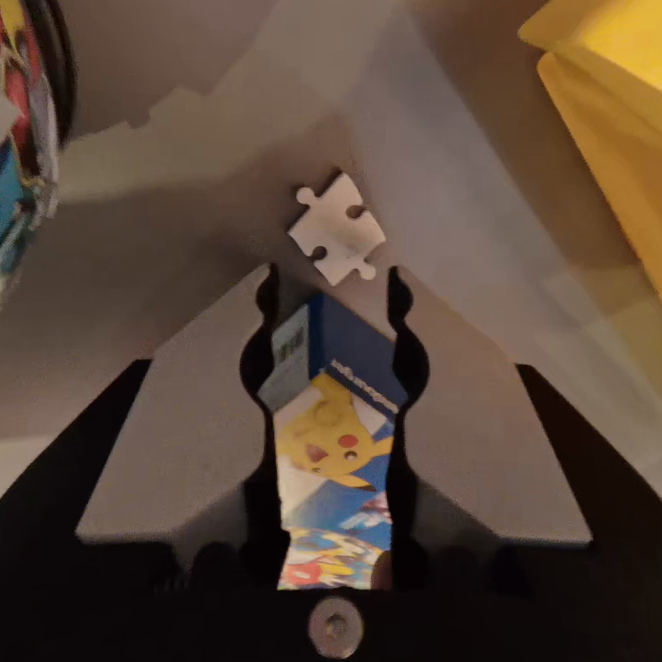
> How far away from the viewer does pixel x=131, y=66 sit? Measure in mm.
124 mm.
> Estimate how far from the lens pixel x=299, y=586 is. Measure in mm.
205 mm.
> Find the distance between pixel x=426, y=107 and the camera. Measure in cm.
13.5 cm.
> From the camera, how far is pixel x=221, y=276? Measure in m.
0.166 m.
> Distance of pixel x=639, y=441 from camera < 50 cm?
Yes.
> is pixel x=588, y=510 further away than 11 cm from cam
No.
